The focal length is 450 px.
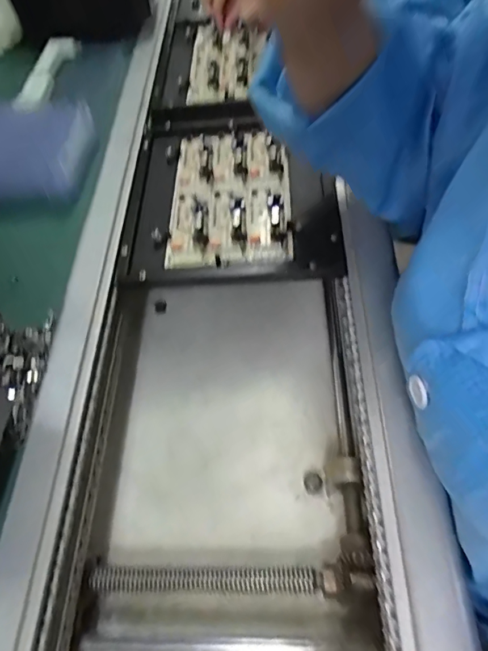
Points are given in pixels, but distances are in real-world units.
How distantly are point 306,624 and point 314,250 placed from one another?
33.4 centimetres

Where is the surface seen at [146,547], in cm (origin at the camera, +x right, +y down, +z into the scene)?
(-9.3, 21.1, 43.1)

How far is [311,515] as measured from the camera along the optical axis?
1.441 ft

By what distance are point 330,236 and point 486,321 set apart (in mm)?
250

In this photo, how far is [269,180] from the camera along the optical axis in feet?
1.758

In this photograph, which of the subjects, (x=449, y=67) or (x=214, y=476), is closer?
(x=449, y=67)

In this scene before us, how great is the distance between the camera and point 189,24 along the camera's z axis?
0.781 meters

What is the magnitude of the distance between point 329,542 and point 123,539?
0.196m

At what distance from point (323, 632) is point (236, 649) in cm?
7.1

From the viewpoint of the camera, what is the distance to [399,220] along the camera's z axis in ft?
1.359

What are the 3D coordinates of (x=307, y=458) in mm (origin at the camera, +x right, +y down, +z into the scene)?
(65, 138, 468)

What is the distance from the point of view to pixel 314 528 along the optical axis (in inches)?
17.03

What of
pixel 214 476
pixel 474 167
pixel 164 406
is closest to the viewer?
pixel 474 167

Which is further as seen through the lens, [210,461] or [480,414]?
[210,461]

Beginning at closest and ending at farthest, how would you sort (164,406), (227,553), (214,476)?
(227,553), (214,476), (164,406)

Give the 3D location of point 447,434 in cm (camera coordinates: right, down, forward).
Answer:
(11.8, 6.3, 26.3)

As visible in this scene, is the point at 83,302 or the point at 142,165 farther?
the point at 142,165

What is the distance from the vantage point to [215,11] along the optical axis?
0.729m

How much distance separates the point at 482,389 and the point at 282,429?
0.930ft

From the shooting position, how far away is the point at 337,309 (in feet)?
1.590

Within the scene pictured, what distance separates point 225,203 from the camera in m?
0.524

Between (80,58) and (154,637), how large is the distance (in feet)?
2.704

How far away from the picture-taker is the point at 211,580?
38.2 cm
